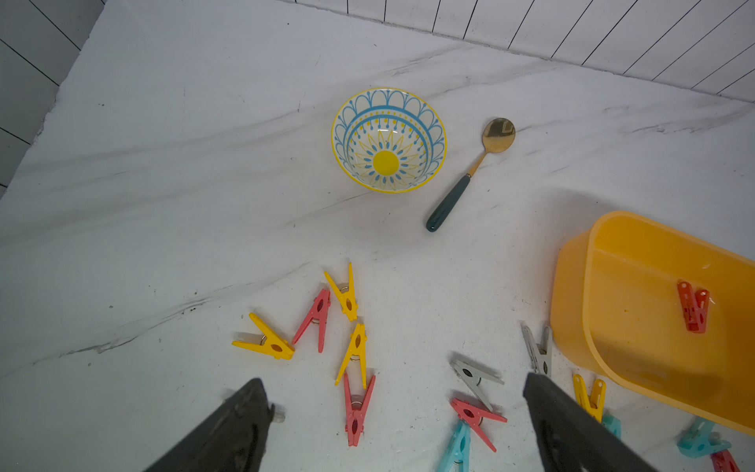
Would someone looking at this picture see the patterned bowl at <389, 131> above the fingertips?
Yes.
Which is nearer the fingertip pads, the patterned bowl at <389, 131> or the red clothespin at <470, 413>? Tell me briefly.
I'd say the red clothespin.
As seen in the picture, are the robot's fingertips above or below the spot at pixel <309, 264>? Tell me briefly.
The robot's fingertips appear below the spot at pixel <309, 264> in the picture.
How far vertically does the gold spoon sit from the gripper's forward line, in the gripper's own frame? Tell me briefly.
Go 4.6 centimeters up.
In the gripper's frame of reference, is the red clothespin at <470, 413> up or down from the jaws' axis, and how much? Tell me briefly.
You'd move 17.4 centimeters down.
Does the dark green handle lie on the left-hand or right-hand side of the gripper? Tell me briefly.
Confirmed: right.
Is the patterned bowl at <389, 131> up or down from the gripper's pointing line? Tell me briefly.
It's up.
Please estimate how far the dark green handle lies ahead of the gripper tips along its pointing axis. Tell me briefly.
Roughly 22.6 centimeters.
